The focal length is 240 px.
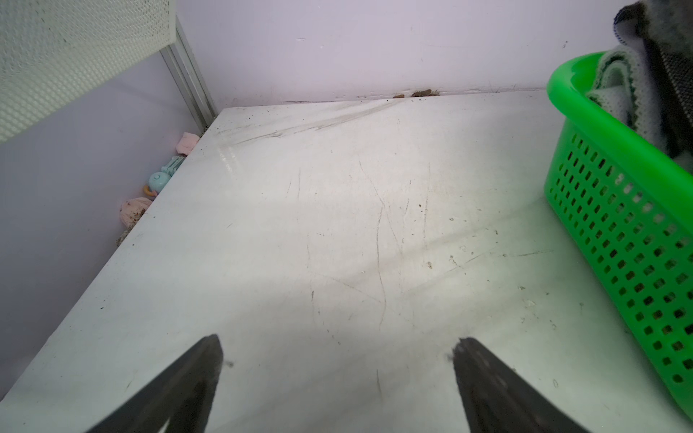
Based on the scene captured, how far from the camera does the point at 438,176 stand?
0.855 feet

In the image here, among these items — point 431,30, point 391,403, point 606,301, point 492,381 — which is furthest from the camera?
point 431,30

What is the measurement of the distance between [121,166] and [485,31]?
1.614ft

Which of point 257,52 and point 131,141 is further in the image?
point 257,52

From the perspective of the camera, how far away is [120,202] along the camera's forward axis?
0.280 metres

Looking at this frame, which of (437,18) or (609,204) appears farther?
(437,18)

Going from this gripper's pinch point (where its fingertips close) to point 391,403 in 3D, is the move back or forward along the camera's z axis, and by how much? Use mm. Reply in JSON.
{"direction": "forward", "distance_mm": 47}

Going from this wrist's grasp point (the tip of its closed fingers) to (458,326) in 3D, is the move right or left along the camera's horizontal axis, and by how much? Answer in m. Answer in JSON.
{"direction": "right", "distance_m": 0.078}

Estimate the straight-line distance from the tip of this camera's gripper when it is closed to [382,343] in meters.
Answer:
0.079

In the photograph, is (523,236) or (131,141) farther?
(131,141)

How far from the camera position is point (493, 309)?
170 mm

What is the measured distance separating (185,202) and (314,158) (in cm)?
15.6

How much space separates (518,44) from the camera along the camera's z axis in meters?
0.334

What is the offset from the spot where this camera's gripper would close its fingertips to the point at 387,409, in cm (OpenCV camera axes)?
(2.5, 5.6, 4.5)

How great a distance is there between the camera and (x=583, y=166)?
0.584 ft

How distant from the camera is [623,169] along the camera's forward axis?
14.3 centimetres

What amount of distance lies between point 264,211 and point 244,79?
0.893ft

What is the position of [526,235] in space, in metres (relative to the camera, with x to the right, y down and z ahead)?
(0.155, 0.018, 0.205)

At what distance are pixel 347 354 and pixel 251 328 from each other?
73 millimetres

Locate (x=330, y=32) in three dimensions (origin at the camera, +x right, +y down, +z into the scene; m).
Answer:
(-0.018, -0.243, 0.348)

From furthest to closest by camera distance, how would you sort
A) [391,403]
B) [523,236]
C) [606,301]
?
[523,236]
[606,301]
[391,403]

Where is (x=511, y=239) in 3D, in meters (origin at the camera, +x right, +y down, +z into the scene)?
(0.141, 0.021, 0.203)

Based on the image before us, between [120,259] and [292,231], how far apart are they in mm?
171

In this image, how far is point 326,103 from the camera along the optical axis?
403 mm

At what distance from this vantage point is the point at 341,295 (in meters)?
0.186

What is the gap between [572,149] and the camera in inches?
7.22

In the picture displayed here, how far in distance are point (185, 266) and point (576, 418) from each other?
0.288 m
